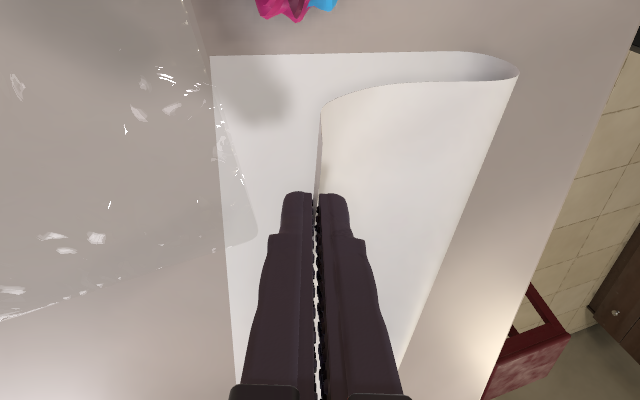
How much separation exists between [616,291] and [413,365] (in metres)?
2.459

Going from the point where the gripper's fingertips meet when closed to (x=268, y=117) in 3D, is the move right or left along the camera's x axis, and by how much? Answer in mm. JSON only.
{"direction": "left", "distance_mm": 24}

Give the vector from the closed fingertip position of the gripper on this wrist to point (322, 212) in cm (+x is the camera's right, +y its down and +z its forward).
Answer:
(0.3, 0.0, -2.1)

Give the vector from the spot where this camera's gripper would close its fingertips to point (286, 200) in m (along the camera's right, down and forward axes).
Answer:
(-0.010, -0.004, -0.013)

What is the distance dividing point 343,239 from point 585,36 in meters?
0.219

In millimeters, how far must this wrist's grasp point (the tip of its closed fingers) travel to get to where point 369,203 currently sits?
53

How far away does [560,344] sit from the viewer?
58.87 inches

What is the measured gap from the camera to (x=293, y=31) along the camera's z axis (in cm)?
18.5

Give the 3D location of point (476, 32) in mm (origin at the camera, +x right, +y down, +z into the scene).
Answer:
(84, -90, 216)

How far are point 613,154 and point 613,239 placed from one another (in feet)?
2.323

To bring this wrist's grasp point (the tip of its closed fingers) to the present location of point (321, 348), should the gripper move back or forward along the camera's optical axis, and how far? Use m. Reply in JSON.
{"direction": "back", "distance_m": 0.074}

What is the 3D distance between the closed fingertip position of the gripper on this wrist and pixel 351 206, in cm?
4.3

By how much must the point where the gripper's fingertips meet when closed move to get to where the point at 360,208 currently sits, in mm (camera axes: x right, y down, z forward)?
(24, 0, 44)

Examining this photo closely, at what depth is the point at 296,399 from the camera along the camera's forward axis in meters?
0.071

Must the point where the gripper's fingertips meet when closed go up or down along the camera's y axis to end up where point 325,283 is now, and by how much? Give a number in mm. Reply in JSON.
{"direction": "down", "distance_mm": 18}

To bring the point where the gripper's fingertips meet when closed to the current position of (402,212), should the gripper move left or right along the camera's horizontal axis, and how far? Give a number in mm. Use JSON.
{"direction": "right", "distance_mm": 49}

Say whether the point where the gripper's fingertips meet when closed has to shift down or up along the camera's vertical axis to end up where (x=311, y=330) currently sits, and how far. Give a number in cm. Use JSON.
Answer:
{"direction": "down", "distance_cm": 2.5}

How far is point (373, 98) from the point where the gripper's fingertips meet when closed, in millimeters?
53

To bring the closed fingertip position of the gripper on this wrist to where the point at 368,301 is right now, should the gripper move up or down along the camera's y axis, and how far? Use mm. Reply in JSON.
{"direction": "down", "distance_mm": 21}

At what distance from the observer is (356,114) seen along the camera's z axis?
0.167m
